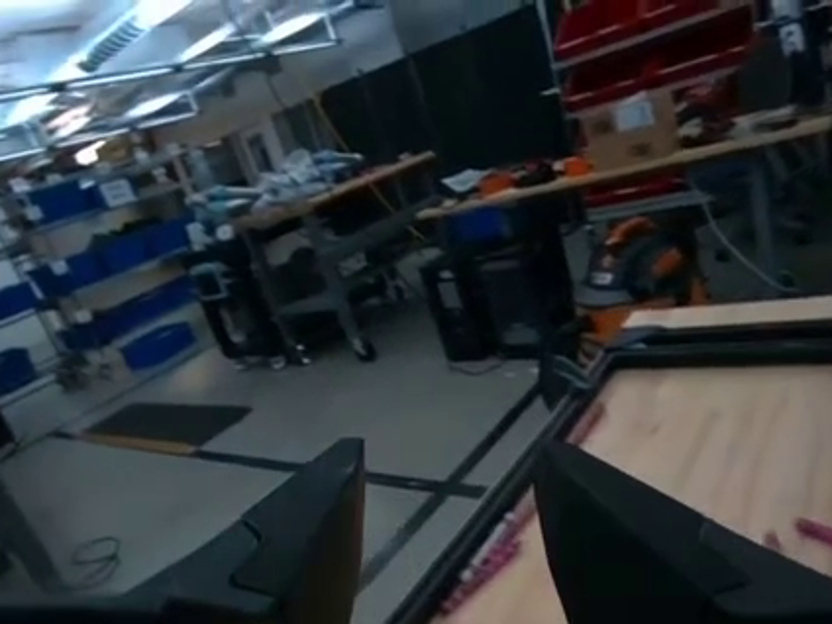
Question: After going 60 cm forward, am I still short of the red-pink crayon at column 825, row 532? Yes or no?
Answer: No

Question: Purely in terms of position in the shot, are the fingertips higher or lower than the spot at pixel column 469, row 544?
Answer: Higher

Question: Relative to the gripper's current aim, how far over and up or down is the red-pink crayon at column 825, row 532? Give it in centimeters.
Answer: 27.5 cm to the right, then 20.2 cm down

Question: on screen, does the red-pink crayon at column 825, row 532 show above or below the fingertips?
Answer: Below

